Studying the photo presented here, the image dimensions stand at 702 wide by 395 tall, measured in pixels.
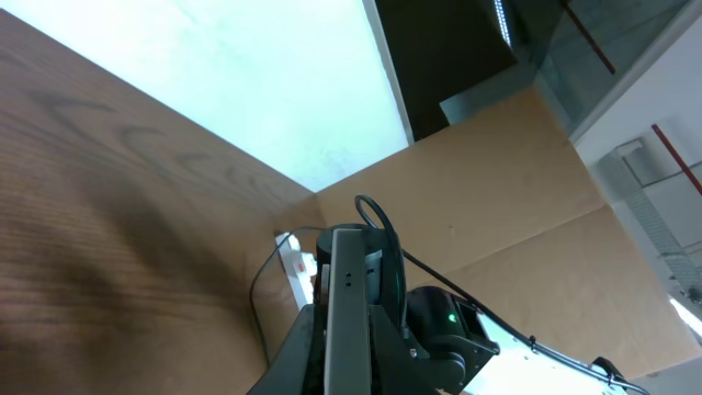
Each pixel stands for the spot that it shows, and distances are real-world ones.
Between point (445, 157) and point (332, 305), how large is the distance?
41.60 inches

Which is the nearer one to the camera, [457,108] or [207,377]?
[207,377]

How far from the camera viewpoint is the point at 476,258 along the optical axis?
100.2 centimetres

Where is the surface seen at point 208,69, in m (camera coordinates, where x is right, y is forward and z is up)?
(-0.225, 0.553, 0.200)

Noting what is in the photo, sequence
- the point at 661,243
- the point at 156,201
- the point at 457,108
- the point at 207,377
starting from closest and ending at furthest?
1. the point at 207,377
2. the point at 156,201
3. the point at 457,108
4. the point at 661,243

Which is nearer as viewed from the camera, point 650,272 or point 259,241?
point 259,241

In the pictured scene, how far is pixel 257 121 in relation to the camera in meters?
0.724

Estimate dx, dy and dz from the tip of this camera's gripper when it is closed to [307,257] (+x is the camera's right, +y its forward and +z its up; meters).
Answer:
(-0.092, 0.636, -0.087)

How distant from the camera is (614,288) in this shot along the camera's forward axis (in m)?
0.893

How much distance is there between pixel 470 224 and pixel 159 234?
82.3 centimetres

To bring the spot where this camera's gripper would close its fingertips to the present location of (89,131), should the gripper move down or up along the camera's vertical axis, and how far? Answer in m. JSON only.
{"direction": "up", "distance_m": 0.110}

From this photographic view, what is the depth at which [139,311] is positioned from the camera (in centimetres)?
36.4

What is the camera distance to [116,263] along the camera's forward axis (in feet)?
1.189

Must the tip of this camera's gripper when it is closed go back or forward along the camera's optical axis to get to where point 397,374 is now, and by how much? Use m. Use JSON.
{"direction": "back", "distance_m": 0.034}

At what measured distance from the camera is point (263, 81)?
2.066 ft

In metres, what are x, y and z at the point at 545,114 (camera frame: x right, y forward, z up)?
(0.557, 1.025, 0.242)

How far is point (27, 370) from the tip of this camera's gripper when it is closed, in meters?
0.298

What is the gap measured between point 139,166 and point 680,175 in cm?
319.4

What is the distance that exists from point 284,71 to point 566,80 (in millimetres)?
2763

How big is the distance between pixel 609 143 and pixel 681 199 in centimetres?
93.4

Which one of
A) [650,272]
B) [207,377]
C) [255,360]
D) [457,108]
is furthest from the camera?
[457,108]

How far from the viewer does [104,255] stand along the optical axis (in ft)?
1.159

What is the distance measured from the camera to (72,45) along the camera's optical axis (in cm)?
43.0

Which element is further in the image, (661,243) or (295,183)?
(661,243)

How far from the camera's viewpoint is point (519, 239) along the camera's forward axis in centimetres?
98.0

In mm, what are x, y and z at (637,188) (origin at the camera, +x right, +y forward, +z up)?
(2213, 2742, 78)

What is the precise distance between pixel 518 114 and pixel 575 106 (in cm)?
205.6
